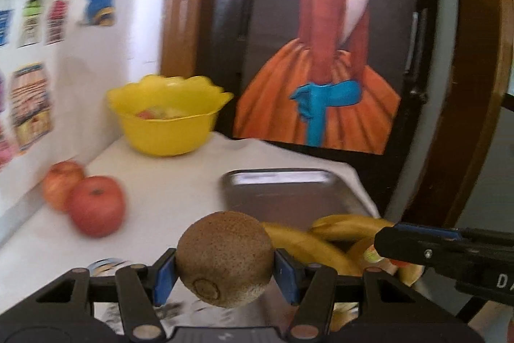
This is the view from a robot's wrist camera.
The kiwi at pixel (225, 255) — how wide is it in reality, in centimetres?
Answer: 5.0cm
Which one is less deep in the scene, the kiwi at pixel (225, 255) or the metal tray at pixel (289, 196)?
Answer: the kiwi
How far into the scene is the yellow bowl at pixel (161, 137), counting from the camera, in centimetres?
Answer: 41.7cm
